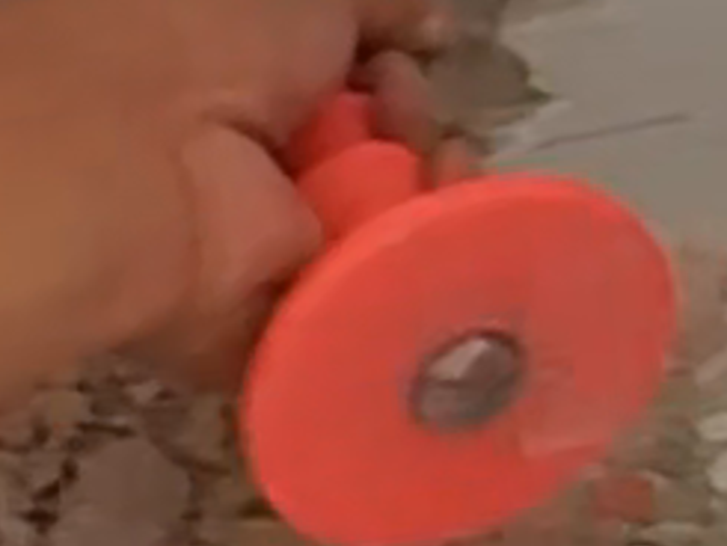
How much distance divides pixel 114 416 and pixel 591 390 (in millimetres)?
191

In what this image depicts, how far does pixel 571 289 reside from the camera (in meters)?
0.373

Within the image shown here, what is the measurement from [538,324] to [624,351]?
0.073 feet

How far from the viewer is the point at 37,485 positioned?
543mm

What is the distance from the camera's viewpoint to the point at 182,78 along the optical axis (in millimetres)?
365

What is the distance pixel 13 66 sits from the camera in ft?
1.160

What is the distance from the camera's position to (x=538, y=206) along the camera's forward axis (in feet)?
1.175

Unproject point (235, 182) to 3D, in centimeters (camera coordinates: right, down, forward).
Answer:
(-2.1, -1.5, 36.3)

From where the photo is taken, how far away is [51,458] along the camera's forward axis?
0.547 meters

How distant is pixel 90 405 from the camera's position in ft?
1.821

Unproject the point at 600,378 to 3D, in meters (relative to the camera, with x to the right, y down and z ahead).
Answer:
(0.042, 0.019, 0.393)

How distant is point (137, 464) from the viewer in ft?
1.791

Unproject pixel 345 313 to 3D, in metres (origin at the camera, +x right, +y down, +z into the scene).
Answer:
(-0.003, 0.007, 0.359)

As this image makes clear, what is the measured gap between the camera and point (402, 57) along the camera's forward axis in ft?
1.405
